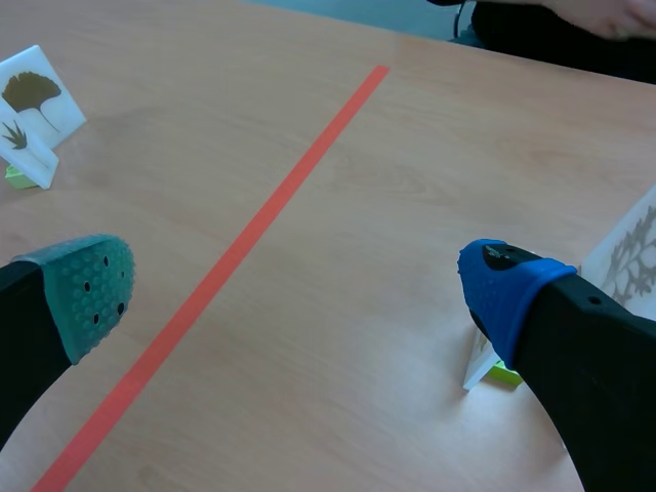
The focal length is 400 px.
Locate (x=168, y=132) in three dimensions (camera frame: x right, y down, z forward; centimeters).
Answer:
(-20.2, -13.6, 48.7)

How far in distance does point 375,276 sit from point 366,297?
2.3 cm

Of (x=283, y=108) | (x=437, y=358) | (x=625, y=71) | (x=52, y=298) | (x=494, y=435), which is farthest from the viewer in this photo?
(x=625, y=71)

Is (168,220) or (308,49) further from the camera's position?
(308,49)

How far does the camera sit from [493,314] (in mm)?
99

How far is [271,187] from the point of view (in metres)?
0.428

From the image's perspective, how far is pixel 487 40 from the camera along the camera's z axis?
0.743 meters

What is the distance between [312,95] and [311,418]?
15.36 inches

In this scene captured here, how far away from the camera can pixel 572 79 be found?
0.520m

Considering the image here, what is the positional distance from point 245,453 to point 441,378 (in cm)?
15.4

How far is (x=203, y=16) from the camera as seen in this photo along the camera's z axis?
25.71 inches

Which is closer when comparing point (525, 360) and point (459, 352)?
point (525, 360)

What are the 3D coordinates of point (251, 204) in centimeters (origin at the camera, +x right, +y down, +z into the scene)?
(-8.5, -4.1, 41.5)

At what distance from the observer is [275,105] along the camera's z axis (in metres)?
0.510

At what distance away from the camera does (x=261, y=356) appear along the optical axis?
32.3 centimetres

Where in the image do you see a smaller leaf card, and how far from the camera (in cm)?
(26, 144), 41.9 cm

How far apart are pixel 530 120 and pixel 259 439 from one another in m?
0.450

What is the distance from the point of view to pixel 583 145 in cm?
44.9
